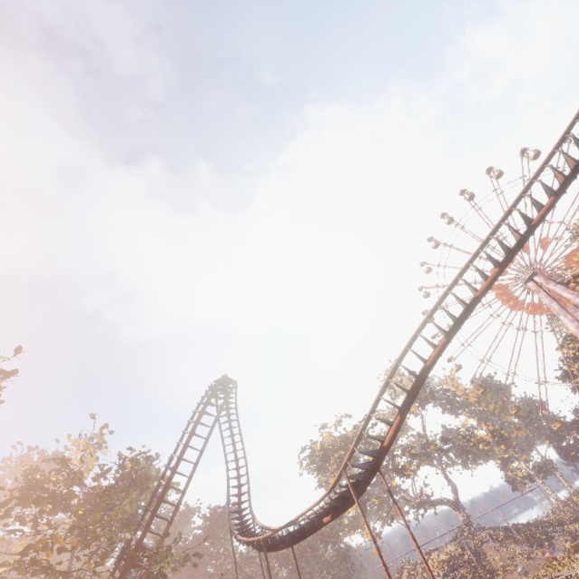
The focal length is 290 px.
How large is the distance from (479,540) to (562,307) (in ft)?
119

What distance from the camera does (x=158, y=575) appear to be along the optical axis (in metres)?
21.4

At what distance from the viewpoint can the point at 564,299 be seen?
4245 centimetres

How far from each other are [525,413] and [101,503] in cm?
7768

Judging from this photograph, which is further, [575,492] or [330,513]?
[575,492]

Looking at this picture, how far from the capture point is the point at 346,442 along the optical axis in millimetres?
49468

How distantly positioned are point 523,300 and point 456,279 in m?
45.4

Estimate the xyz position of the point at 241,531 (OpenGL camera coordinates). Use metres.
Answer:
(-4.15, -21.16, -25.35)

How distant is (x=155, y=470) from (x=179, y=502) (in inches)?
317

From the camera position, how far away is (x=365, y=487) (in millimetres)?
15128

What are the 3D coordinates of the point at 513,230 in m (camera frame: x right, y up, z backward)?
(11.50, 2.99, -14.91)

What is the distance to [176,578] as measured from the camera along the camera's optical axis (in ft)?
215

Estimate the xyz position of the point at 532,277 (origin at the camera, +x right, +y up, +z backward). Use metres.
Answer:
(37.77, 1.86, -45.14)

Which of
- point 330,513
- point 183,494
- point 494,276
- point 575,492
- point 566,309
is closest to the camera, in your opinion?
point 494,276

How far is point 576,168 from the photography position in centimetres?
1451

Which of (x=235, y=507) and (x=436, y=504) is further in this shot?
(x=235, y=507)

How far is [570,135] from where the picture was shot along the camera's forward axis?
14548 millimetres

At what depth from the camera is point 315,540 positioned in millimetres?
67311

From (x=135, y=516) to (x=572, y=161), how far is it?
36839 mm

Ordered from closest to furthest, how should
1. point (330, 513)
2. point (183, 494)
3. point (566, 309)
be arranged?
point (330, 513), point (183, 494), point (566, 309)

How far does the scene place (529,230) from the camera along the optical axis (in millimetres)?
14755

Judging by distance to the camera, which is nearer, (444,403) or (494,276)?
(494,276)

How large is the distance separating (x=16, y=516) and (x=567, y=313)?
63083 millimetres
